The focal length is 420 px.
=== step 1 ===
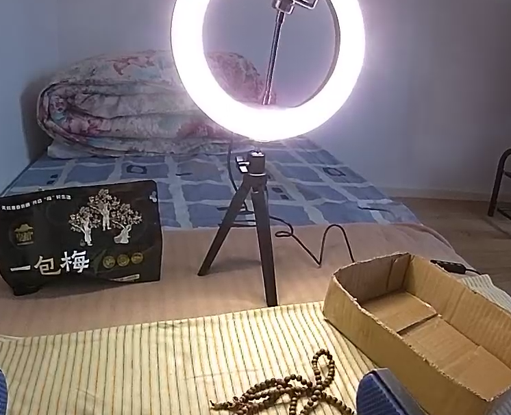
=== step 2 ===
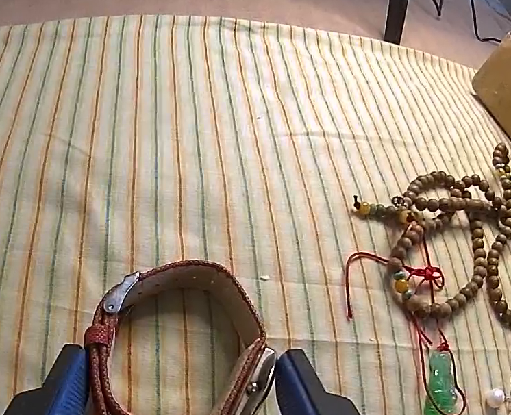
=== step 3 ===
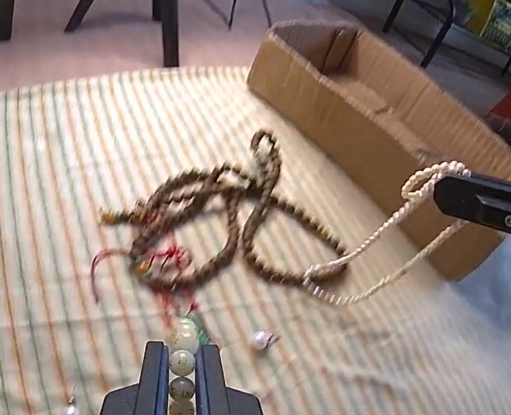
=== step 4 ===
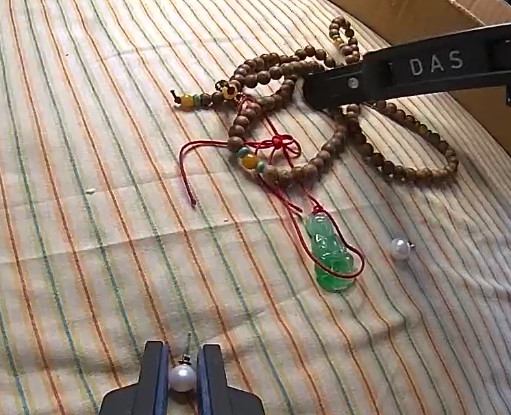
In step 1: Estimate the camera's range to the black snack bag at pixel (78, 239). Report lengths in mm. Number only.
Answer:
528
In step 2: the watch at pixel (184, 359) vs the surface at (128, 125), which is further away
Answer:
surface at (128, 125)
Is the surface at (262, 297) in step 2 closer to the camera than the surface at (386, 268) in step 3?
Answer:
Yes
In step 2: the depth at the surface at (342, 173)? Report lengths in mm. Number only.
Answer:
204
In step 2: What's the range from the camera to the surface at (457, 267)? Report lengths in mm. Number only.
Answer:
195
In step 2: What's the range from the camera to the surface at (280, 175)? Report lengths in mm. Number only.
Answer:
192
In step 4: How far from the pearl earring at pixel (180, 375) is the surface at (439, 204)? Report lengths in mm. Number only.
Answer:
152
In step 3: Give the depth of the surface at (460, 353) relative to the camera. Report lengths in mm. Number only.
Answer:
266
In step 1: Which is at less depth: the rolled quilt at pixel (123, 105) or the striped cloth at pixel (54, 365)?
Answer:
striped cloth
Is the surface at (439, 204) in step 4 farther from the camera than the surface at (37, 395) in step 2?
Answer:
Yes
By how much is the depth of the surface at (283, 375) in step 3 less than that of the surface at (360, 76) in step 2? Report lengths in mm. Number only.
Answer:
55
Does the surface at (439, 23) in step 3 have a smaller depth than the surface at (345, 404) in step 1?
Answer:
No
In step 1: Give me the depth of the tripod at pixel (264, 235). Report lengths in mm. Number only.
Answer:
572
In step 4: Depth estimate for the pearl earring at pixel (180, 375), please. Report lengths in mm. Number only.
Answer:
113
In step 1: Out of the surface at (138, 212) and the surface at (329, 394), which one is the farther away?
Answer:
surface at (138, 212)
